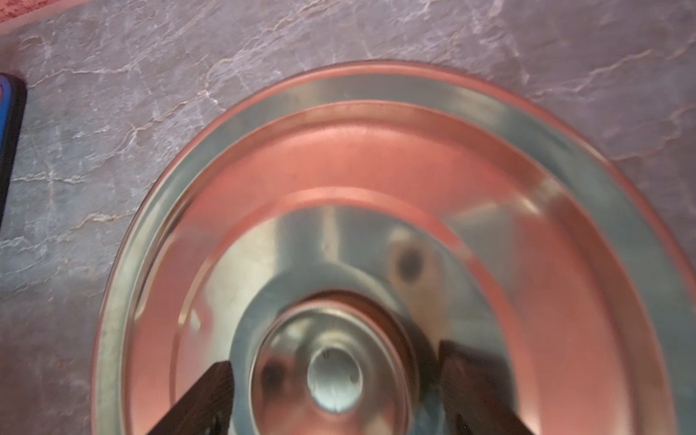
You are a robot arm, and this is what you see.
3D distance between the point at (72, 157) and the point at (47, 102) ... 5.3 cm
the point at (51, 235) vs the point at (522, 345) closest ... the point at (522, 345)
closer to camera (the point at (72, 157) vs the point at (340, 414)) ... the point at (340, 414)
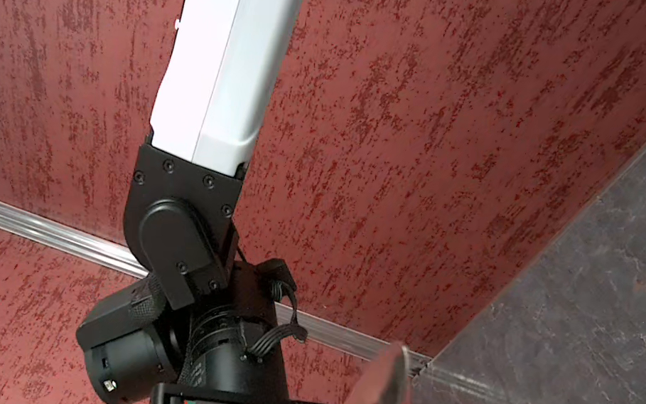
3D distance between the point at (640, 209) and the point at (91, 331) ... 58.6 cm
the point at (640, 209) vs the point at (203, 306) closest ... the point at (203, 306)
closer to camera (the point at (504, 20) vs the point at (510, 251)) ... the point at (504, 20)
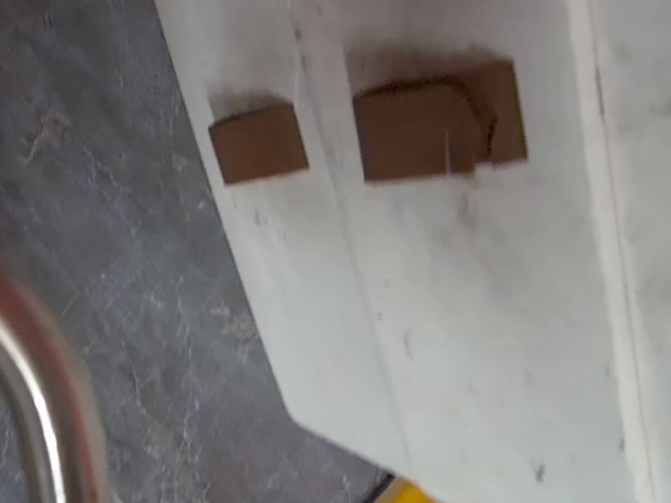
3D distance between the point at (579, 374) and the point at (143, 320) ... 15.0 cm
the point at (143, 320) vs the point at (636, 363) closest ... the point at (636, 363)
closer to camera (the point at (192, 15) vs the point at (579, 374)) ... the point at (579, 374)
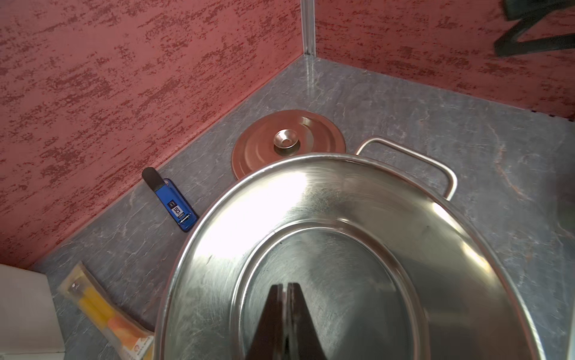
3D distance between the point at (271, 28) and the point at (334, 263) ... 64.5 cm
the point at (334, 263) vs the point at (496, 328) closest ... the point at (496, 328)
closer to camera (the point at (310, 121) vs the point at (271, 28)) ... the point at (310, 121)
